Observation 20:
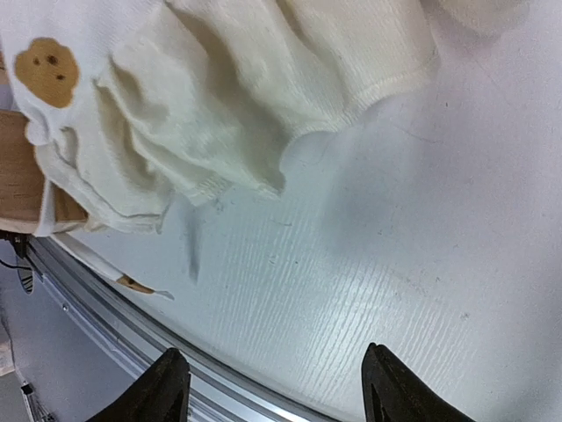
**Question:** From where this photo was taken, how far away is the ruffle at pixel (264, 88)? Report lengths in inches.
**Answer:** 4.9

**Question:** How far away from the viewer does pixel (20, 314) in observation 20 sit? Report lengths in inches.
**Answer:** 18.5

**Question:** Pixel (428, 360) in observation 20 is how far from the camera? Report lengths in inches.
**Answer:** 7.3

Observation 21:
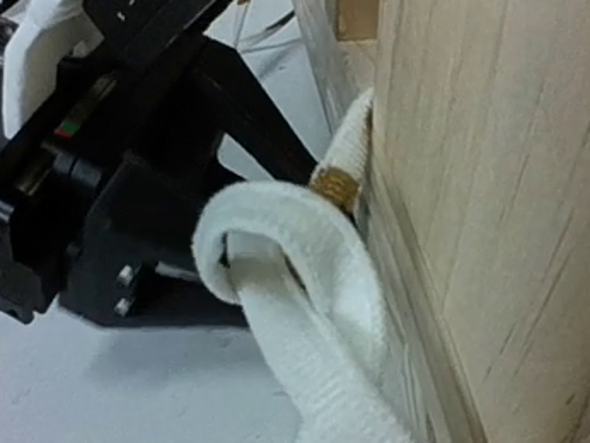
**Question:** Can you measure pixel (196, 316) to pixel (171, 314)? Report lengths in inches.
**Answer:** 0.3

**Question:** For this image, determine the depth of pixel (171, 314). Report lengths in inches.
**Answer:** 7.1

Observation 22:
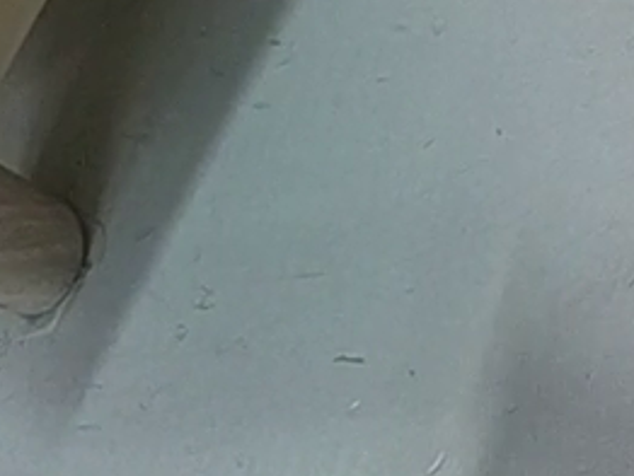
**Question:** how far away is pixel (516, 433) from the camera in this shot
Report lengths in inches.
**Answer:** 6.6

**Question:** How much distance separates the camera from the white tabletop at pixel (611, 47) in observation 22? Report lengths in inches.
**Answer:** 7.0

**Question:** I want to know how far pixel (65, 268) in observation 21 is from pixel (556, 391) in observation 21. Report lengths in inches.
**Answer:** 5.4

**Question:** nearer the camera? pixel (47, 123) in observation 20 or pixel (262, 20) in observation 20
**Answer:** pixel (262, 20) in observation 20

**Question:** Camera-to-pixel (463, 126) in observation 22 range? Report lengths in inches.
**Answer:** 7.5

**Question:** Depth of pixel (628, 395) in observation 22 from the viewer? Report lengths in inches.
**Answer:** 6.3

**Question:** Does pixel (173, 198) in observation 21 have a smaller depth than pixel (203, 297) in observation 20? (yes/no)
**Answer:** Yes.

